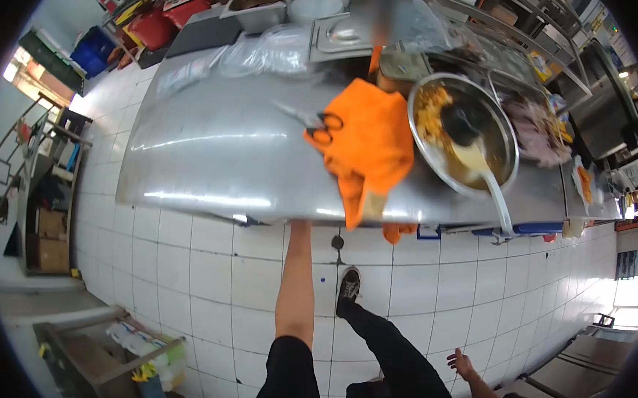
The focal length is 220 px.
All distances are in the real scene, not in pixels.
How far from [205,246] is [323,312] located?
31.79 inches

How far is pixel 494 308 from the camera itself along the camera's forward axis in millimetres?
1058

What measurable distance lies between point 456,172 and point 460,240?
106.3 centimetres

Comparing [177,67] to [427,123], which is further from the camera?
[177,67]

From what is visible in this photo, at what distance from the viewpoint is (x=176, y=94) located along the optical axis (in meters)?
0.403

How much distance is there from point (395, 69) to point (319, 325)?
4.165 feet

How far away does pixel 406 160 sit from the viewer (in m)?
0.346

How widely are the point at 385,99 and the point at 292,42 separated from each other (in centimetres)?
23.8

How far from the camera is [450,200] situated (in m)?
0.358

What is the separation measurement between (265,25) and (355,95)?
1.101 feet

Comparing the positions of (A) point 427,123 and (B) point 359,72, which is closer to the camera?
(A) point 427,123

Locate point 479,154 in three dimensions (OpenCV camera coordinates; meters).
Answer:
(0.287, -0.080, 0.320)

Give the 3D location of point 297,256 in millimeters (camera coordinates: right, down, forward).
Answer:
(-48, 128, 480)

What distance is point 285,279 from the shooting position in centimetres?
45.3

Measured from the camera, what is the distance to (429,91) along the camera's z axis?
0.344m

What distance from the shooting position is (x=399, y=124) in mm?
340

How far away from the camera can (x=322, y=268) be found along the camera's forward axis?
1.177 meters

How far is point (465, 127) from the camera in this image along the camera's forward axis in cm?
31.6

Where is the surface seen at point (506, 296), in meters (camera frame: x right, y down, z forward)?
(1.374, 0.718, 1.077)

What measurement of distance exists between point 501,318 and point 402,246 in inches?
42.17
